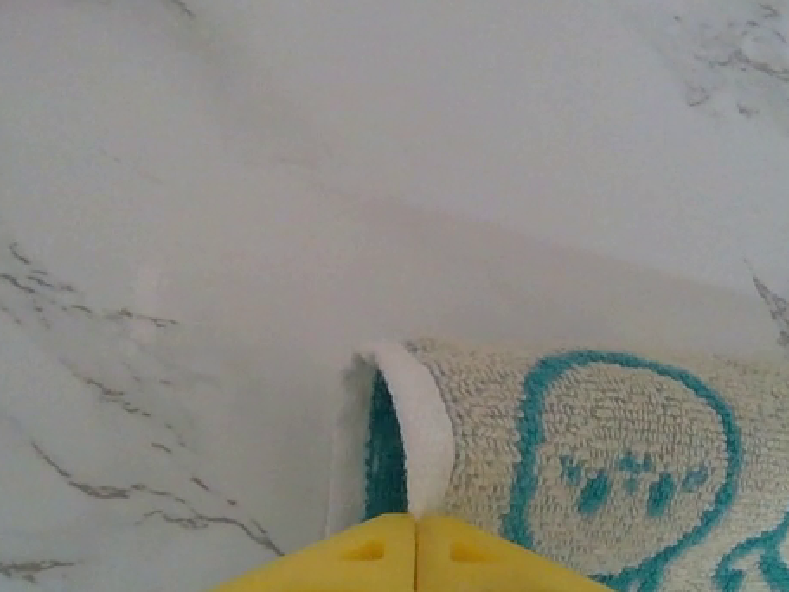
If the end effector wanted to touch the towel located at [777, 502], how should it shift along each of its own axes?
Right 72 mm / down 21 mm / forward 34 mm
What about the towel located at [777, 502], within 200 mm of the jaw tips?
Yes
